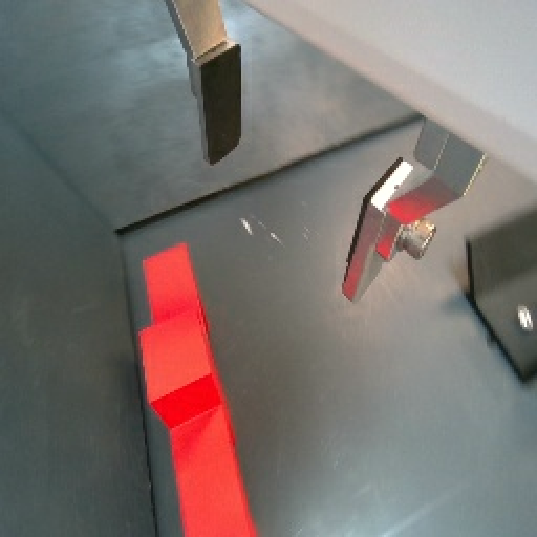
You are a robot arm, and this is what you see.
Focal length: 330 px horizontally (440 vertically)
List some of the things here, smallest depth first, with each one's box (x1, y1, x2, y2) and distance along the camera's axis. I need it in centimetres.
1. red plastic block: [141, 310, 222, 428]; 15.4 cm
2. red plastic block: [172, 407, 256, 537]; 16.6 cm
3. red plastic block: [143, 243, 208, 331]; 22.0 cm
4. black metal bracket: [468, 210, 537, 382]; 27.0 cm

